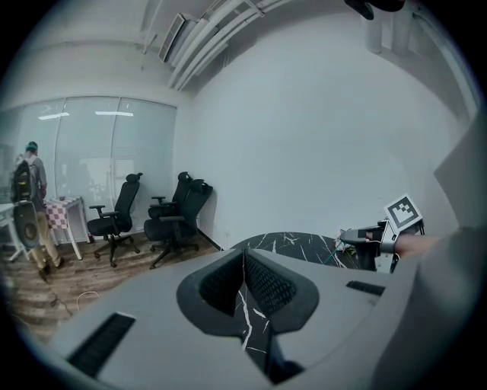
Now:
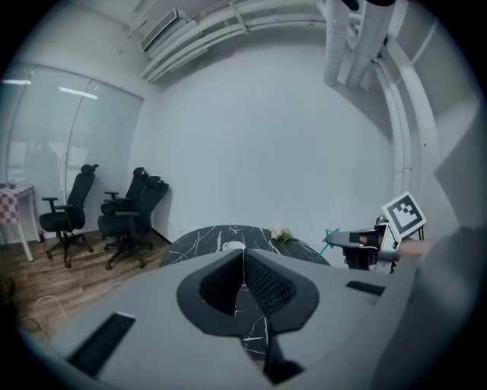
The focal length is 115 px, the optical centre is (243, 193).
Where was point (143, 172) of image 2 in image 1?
[187, 176]
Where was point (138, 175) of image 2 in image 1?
[182, 179]
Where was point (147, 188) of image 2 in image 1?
[192, 191]
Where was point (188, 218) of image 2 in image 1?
[234, 222]
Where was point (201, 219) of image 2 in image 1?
[248, 223]
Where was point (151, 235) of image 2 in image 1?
[197, 236]
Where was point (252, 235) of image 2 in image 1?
[312, 246]
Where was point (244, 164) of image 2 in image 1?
[297, 157]
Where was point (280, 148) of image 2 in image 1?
[341, 133]
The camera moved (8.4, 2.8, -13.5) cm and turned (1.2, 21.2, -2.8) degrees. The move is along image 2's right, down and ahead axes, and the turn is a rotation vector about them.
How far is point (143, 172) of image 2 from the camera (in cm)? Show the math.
In image 1: (187, 176)
Lens distortion: too large to triangulate
Depth ≈ 159.5 cm
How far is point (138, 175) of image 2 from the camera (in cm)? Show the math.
In image 1: (182, 179)
Lens distortion: too large to triangulate
Depth ≈ 156.1 cm
